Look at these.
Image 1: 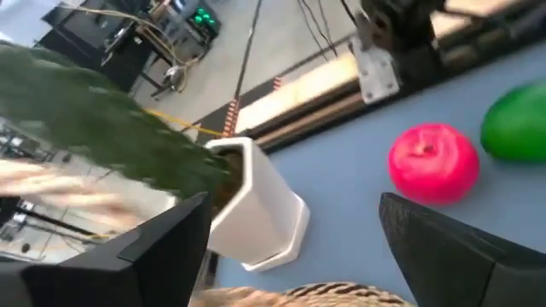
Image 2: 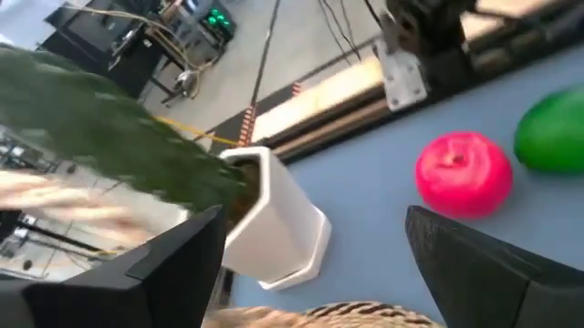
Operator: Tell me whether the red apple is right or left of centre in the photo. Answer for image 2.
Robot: Right.
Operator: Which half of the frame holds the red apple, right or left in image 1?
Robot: Right.
